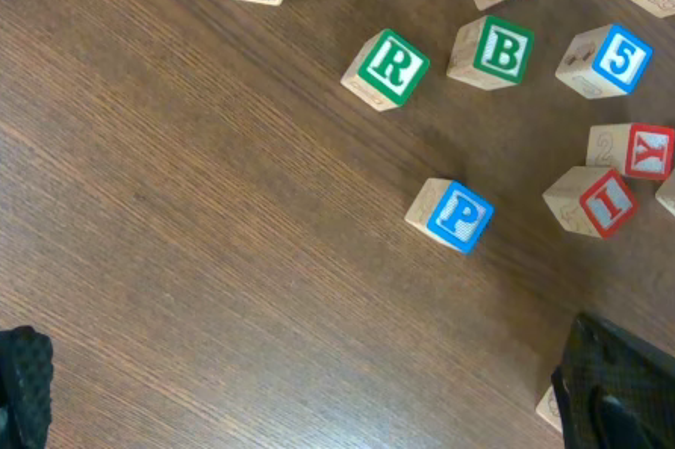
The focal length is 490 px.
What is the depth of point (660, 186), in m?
0.319
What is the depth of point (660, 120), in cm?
31.6
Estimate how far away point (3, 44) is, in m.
0.253
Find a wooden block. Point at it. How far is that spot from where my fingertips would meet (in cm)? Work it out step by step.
Where the fingertips would meet: at (287, 351), depth ~ 9.5 cm
Wooden block: at (592, 204), depth ~ 27.8 cm
Ahead = object depth - fingertip depth = 27.8 - 9.5 = 18.3 cm
Right of the fingertips ~ 17.2 cm
Down from the fingertips ~ -1.8 cm
Straight-line distance = sqrt(ahead**2 + right**2 + down**2) = sqrt(18.3**2 + 17.2**2 + (-1.8)**2) = 25.2 cm
